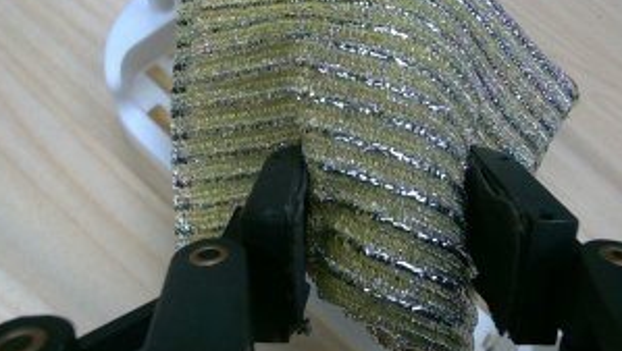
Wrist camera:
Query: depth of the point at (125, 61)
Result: Estimated at 13.4 cm.
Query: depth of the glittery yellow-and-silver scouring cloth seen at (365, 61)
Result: Estimated at 9.4 cm.
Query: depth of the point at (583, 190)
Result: Estimated at 18.1 cm.
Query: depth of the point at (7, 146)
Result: Estimated at 14.7 cm.
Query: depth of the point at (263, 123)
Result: Estimated at 9.9 cm.
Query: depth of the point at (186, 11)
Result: Estimated at 11.5 cm.
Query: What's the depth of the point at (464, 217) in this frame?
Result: It's roughly 8.9 cm from the lens.
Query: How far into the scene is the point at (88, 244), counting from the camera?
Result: The camera is 14.3 cm from the point at (88, 244).
